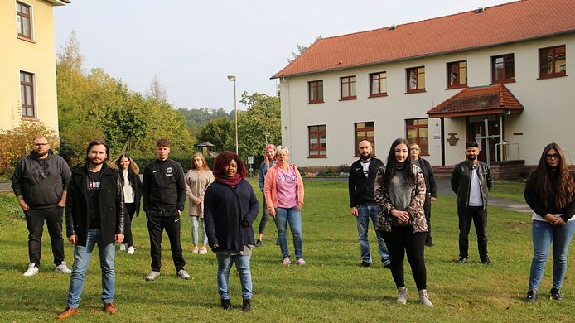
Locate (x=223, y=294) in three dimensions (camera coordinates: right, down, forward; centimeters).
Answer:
(-71, 147, 580)

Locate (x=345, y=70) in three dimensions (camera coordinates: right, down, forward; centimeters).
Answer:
(378, -587, 3379)

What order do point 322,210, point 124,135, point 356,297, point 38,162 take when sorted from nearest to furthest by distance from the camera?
point 356,297 < point 38,162 < point 322,210 < point 124,135

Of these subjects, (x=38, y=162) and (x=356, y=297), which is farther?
(x=38, y=162)

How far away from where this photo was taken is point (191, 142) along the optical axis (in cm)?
6640

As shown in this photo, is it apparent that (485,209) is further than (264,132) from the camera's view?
No

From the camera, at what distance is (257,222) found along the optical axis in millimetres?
13373

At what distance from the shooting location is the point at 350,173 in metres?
7.93

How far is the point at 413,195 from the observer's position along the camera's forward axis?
19.3ft

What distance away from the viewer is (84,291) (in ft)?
21.5

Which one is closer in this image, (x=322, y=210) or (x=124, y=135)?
(x=322, y=210)

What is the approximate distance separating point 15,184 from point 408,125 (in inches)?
1046

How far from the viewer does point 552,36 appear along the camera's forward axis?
84.0ft

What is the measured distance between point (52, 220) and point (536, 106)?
81.3ft

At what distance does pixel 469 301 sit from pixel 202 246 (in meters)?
4.80

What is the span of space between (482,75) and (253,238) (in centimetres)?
2568

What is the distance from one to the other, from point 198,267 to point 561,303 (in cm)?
486

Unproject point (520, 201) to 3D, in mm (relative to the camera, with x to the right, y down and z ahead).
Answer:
(7720, 1329, 17298)

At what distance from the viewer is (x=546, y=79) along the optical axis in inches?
1022

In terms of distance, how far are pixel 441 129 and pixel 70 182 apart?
25.7 metres

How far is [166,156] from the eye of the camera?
24.8ft

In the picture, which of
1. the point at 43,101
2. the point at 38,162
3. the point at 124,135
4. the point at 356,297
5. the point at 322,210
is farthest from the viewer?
the point at 124,135

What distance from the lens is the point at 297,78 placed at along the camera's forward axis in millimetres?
36083
